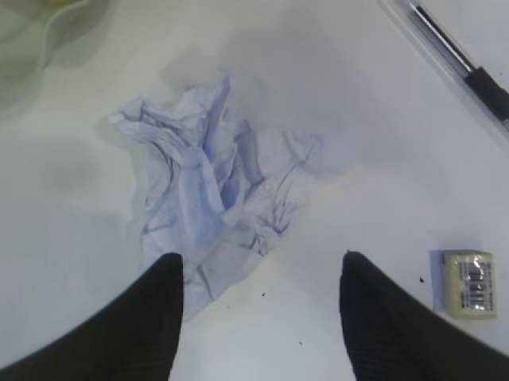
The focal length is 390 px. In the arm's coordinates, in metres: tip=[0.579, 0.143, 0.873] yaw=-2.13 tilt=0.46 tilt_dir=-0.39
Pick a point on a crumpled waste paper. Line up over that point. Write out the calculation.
Crumpled waste paper: pixel (215, 198)
Going straight down, the gripper lands at: (274, 248)
Gap right in the image ≈ -0.021 m
Gap up in the image ≈ 0.026 m
Image right, in the arm's axes = (cos(yaw), sin(yaw)) = (cos(-2.13), sin(-2.13)) = (-0.531, -0.848)
Image up, in the arm's axes = (-sin(yaw), cos(yaw)) = (0.848, -0.531)
Move = gap right × image right + gap up × image up = -0.021 × (-0.531, -0.848) + 0.026 × (0.848, -0.531) = (0.033, 0.004) m
Target = tip + move = (0.579, 0.143) + (0.033, 0.004) = (0.612, 0.147) m
Distance to move = √(0.033² + 0.004²) = 0.033 m
Lined up before the move (within 0.02 m)? 0.033 ≥ 0.02, so no
